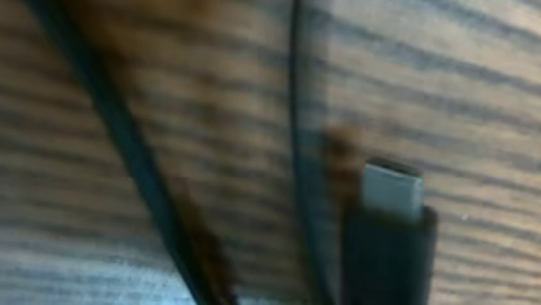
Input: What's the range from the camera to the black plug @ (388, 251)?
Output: approximately 90 mm
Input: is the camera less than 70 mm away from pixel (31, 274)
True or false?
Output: false
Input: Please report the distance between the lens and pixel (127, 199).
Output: approximately 87 mm
